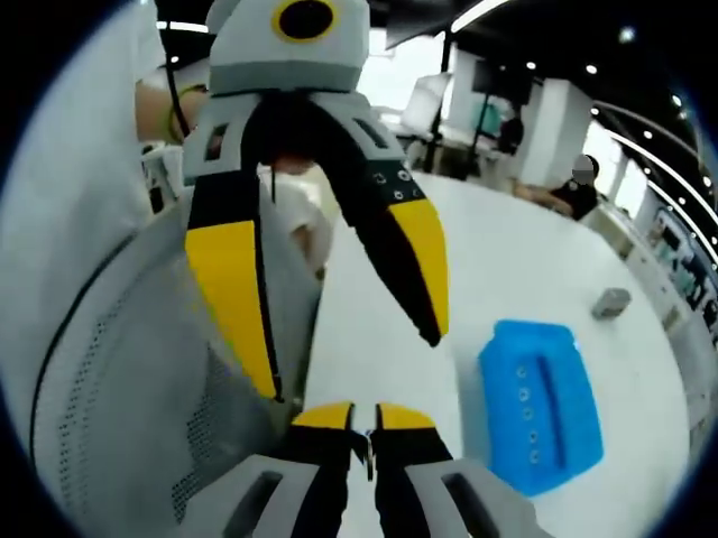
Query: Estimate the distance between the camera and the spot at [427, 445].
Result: 6.5cm
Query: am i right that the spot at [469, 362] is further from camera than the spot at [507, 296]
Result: No
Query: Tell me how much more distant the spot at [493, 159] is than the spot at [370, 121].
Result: 167.7cm
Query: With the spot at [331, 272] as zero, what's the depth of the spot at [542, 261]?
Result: 9.0cm
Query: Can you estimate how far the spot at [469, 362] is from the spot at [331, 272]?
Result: 19.8cm
